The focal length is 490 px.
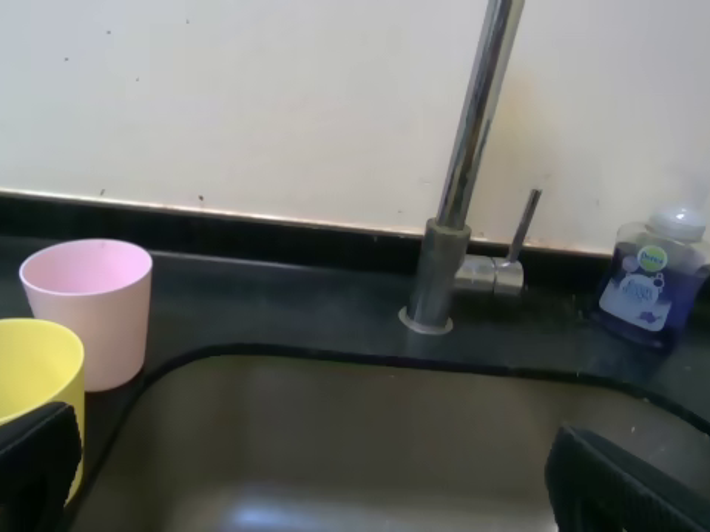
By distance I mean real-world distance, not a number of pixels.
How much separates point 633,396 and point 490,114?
0.849ft

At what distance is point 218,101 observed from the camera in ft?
1.46

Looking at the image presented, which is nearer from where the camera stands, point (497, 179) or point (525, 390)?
point (525, 390)

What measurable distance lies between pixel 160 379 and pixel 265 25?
31.2 cm

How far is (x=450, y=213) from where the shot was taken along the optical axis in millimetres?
407

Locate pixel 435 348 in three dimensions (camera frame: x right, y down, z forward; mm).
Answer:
(66, 68, 409)

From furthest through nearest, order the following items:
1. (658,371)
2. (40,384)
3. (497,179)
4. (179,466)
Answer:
1. (497,179)
2. (658,371)
3. (179,466)
4. (40,384)

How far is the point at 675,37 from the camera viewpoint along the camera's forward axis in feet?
1.55

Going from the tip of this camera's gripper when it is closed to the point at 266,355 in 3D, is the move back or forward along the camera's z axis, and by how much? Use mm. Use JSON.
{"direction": "forward", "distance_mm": 274}

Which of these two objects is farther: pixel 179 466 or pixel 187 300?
pixel 187 300

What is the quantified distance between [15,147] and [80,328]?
28.3 cm

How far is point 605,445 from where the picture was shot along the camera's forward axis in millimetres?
87

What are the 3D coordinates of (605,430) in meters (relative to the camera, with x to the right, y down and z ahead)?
(0.207, 0.137, 0.418)

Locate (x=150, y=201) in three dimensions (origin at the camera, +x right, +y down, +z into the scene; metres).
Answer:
(-0.210, -0.066, 0.479)

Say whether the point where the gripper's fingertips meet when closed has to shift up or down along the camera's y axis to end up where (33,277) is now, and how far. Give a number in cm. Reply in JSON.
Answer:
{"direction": "up", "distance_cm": 2.5}

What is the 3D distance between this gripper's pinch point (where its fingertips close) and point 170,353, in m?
0.28

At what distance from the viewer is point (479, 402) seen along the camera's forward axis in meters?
0.40

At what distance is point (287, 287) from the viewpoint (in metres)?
0.46

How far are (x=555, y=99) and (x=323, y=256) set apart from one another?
0.27 metres

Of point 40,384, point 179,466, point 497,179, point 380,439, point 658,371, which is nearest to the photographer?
point 40,384

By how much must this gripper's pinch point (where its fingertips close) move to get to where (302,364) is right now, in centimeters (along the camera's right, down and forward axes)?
(-3.3, 4.6, 27.9)

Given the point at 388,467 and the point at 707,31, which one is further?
the point at 707,31

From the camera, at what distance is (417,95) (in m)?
0.46

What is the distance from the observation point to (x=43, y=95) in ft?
1.40

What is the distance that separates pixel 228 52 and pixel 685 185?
0.48 m

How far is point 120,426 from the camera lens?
278 millimetres

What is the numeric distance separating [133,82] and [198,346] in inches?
10.07
